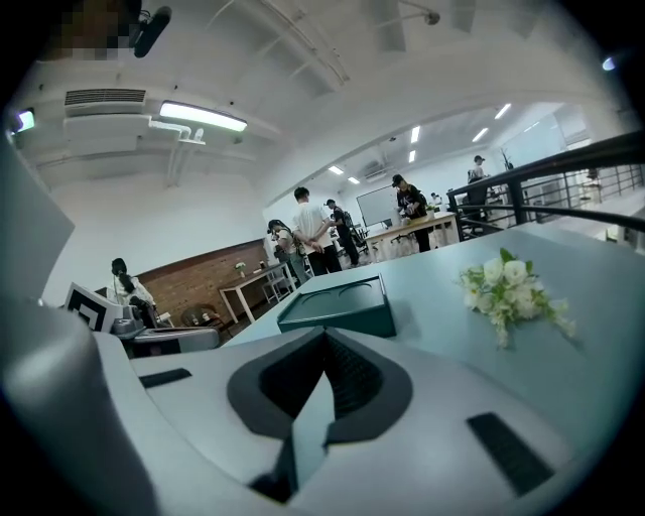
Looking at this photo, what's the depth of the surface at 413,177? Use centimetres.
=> 476.0
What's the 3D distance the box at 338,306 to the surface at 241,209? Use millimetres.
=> 3493
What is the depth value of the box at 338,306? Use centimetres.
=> 29.9
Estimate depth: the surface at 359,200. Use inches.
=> 158.9
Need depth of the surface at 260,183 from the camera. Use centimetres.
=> 325.6
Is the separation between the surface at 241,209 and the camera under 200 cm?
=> no
